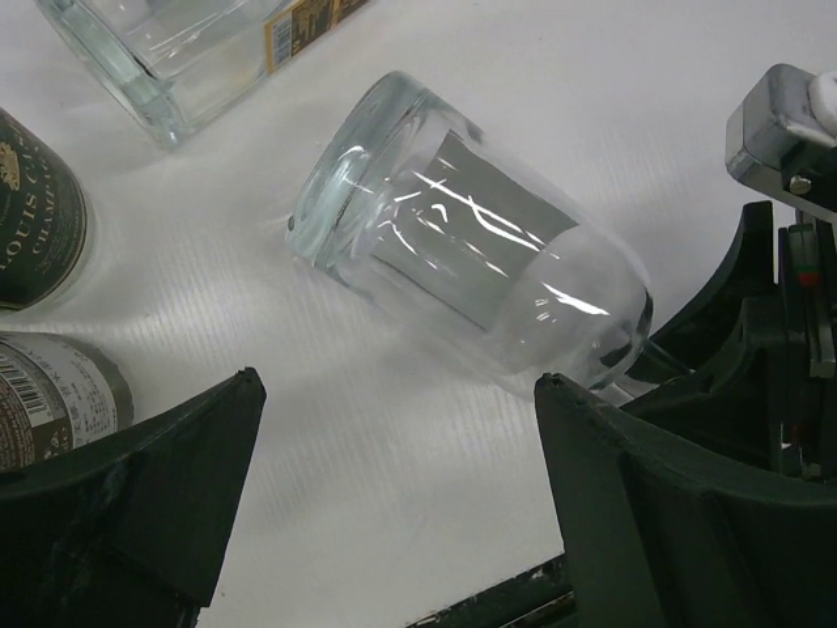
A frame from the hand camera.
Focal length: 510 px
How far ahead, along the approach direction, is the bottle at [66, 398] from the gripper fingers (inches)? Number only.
0.2
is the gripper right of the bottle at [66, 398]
Yes
